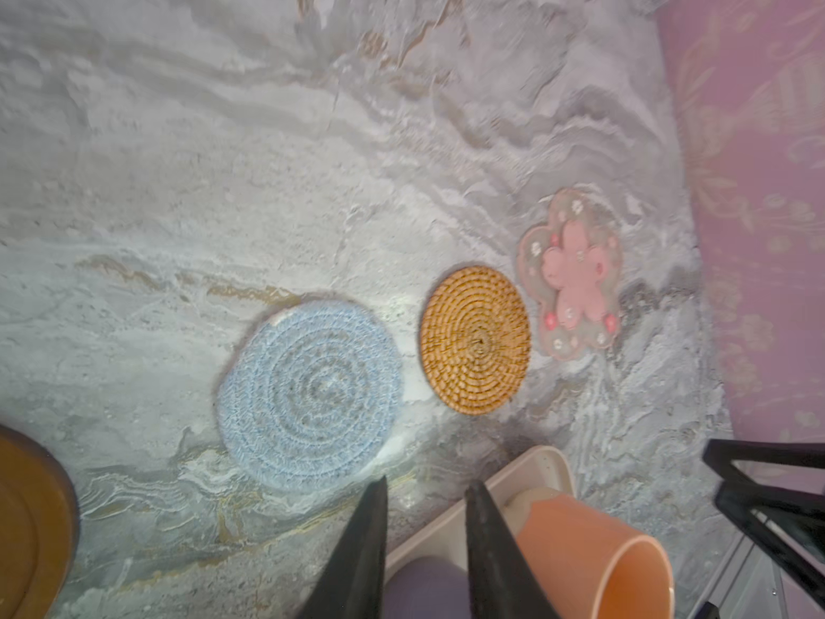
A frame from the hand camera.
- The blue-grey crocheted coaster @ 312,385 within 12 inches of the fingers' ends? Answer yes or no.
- yes
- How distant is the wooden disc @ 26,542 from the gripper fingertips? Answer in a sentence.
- Measured at the fingertips, my distance to the wooden disc @ 26,542 is 179 millimeters.
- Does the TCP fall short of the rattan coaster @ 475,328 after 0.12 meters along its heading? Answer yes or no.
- yes
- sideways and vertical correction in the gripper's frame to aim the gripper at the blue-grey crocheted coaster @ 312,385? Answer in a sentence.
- To center the blue-grey crocheted coaster @ 312,385 on the tool axis, the gripper moves 67 millimeters left and 55 millimeters down.
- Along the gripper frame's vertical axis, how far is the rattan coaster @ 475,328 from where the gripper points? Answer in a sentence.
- The up/down move of the end effector in its own frame that lines it up with the rattan coaster @ 475,328 is 59 millimeters down.
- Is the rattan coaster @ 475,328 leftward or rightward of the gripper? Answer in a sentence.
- To center on the rattan coaster @ 475,328, the arm must translate right.
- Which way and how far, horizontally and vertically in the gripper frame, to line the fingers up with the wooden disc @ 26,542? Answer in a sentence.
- The alignment correction needed for the wooden disc @ 26,542 in the gripper frame is 165 millimeters left and 64 millimeters down.
